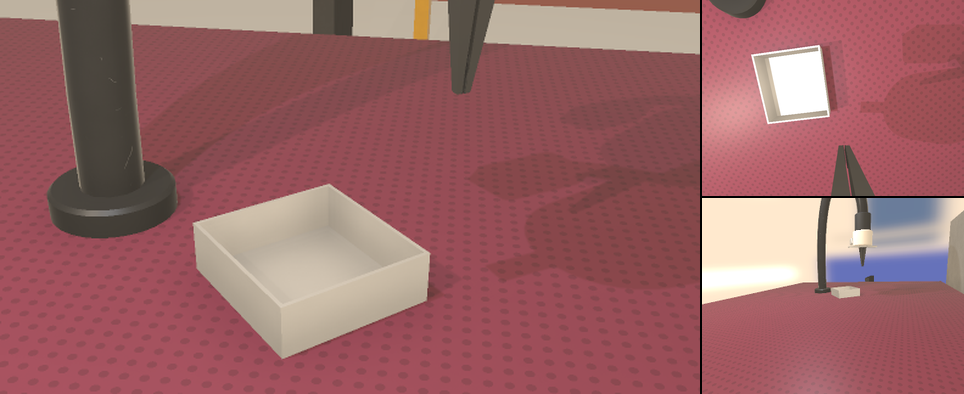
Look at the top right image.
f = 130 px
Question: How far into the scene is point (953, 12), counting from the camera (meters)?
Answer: It's about 0.205 meters away.

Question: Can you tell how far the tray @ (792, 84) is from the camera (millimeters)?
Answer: Roughly 230 millimeters.

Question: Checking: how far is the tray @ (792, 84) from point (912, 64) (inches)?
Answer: About 8.2 inches, straight-line.

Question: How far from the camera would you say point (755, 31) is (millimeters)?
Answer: About 217 millimeters from the camera.

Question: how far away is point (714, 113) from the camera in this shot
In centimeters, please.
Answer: Maybe 24.6 centimeters.

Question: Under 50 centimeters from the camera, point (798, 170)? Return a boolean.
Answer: true

